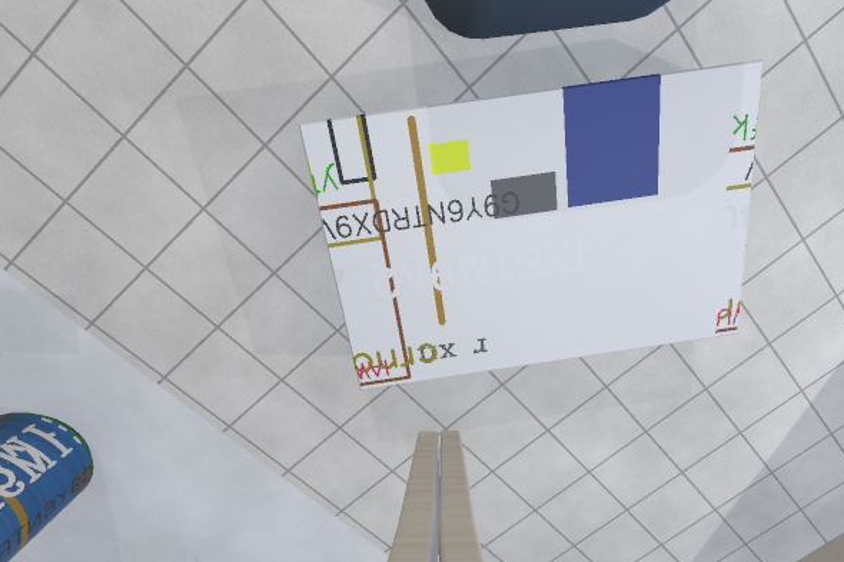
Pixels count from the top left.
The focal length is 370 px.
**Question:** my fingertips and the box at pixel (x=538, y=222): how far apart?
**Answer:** around 8.6 cm

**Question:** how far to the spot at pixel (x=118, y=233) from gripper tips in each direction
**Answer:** left 13.6 cm, up 5.7 cm and forward 6.6 cm

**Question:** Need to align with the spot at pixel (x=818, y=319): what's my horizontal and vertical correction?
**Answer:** right 18.9 cm and up 1.2 cm

